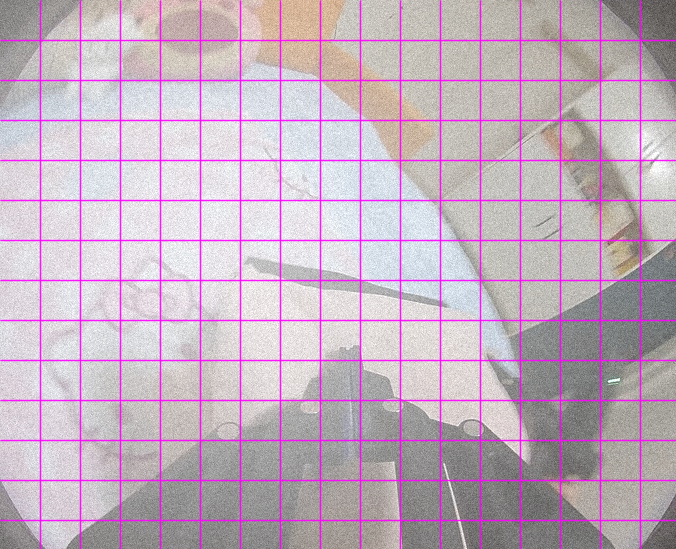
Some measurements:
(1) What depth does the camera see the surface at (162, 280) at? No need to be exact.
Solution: 17 cm
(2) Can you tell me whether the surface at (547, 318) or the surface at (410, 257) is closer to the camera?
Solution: the surface at (410, 257)
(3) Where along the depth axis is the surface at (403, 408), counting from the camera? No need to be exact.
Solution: 7 cm
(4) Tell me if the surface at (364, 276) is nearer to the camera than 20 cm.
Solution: no
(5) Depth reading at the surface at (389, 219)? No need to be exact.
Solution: 39 cm
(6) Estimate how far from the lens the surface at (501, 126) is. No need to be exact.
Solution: 138 cm
